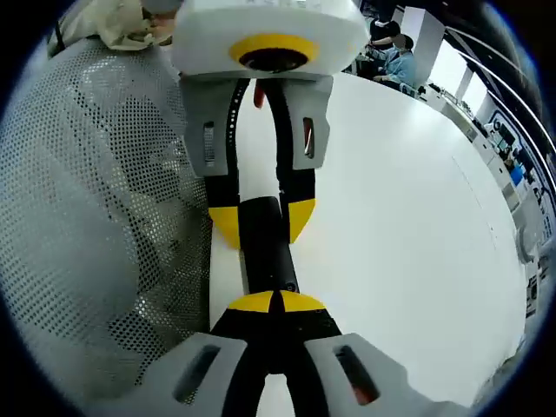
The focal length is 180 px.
Question: Ranking the point at (384,291) and the point at (268,119) by distance from the camera, which comes out farther?
Answer: point at (268,119)

Question: Distance of the point at (357,120) from the lens (meters)? Digits only.
Answer: 0.308

Question: What's the camera depth reading for the point at (407,322) (meters)? Digits only.
Answer: 0.124

